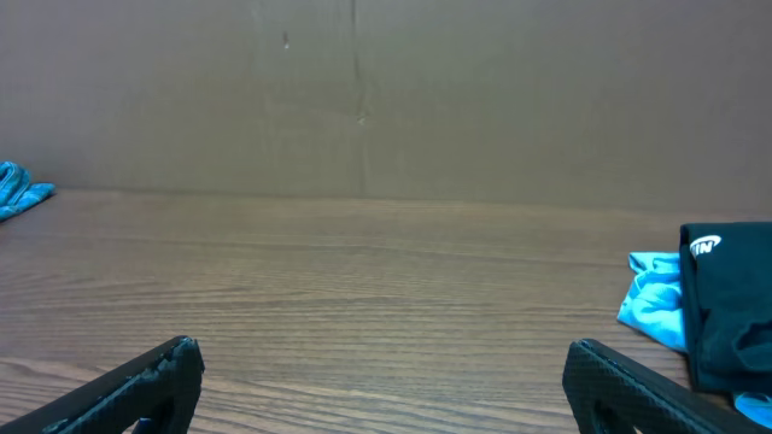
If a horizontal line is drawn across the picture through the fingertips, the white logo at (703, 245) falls above it.
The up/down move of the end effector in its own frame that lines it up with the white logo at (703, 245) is 9.9 centimeters down.
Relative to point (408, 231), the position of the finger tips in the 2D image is lower.
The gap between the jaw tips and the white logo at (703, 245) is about 38.9 centimeters.
